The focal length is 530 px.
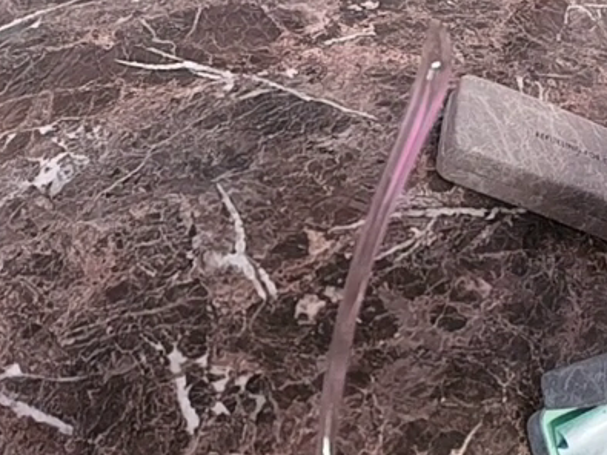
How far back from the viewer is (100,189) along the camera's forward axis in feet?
0.88

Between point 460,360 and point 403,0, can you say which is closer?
point 460,360

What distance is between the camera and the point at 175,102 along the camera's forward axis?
0.31 m

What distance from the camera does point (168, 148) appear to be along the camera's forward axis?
28.8cm

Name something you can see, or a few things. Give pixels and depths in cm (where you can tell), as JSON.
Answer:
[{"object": "closed grey case", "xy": [558, 163], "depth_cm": 27.4}, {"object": "sunglasses", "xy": [361, 285]}]

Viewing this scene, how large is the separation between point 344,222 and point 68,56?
21.8 cm

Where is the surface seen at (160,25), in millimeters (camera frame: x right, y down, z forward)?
(-100, -143, 345)

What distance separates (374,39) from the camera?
0.36m

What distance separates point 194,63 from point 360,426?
240mm

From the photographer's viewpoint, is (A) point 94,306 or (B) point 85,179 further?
(B) point 85,179

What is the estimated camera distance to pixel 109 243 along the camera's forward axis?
25.3 cm

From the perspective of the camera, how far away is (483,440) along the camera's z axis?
0.22 metres

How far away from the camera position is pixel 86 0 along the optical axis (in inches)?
13.97

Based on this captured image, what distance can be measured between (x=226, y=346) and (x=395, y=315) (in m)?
0.08

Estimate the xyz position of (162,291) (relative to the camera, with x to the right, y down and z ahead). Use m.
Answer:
(-0.067, 0.030, 0.243)

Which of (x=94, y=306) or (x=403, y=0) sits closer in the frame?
(x=94, y=306)

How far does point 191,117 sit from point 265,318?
0.430ft

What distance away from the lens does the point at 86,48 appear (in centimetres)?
32.6
